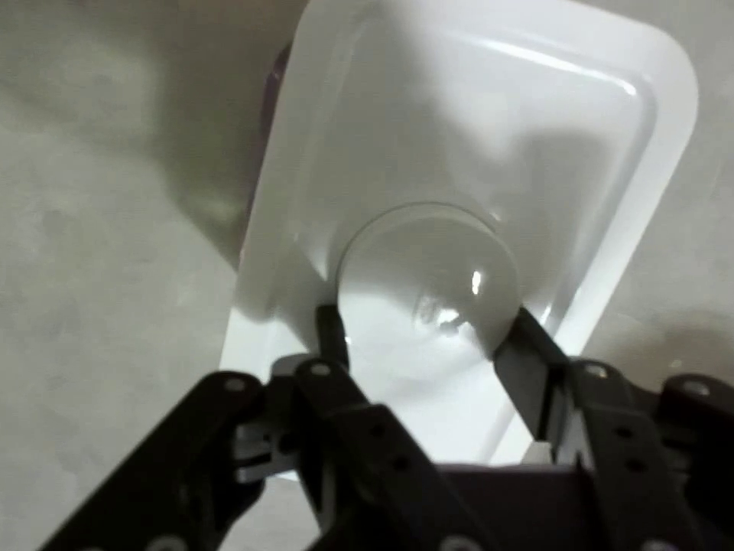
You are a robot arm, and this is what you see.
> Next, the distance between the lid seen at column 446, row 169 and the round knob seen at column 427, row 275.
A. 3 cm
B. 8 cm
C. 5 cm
A.
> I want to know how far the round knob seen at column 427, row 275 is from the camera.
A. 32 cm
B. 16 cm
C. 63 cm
B.
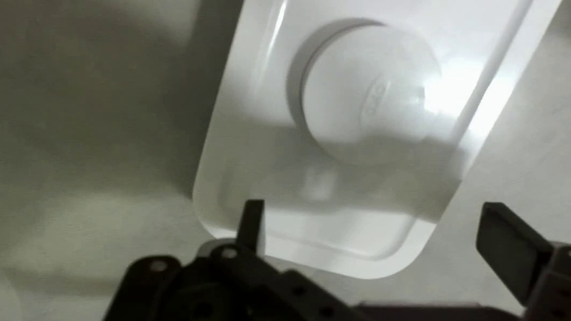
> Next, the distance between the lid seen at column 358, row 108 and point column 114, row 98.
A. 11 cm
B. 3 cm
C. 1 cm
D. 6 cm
A.
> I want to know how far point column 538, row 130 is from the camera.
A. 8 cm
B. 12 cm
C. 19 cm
C.
